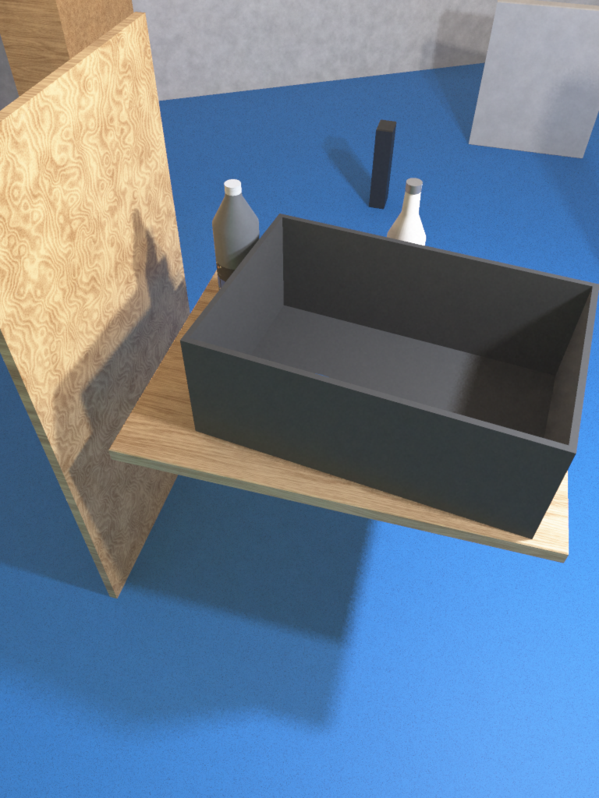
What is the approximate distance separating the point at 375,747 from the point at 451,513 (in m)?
0.65

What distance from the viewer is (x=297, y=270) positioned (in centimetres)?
134.2

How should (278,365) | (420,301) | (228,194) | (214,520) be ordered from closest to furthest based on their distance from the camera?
(278,365)
(228,194)
(420,301)
(214,520)

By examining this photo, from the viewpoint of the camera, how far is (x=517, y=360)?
4.234 feet

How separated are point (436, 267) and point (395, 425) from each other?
39.1cm

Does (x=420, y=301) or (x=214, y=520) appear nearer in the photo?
(x=420, y=301)

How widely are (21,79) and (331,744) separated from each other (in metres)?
2.05

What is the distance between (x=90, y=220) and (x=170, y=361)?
30.5cm

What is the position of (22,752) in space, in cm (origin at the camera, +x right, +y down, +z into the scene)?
(-58.6, 74.8, 138.0)

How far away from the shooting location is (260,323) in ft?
4.33

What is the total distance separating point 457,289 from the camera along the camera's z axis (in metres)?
1.23

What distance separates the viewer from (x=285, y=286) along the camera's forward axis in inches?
54.53

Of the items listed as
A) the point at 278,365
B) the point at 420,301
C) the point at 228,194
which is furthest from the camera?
the point at 420,301

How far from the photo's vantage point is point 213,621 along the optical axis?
157.8 cm

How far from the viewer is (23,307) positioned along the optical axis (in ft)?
3.33

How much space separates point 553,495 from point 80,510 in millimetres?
908

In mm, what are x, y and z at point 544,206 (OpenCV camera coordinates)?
(1083, -849, 2882)

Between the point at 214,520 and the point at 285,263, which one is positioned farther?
the point at 214,520

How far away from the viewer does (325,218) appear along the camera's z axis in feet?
9.21

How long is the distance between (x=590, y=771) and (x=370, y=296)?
1.09m

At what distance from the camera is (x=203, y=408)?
44.27 inches

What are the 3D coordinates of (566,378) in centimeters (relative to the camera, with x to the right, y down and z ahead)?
(45.3, -3.5, 110.7)
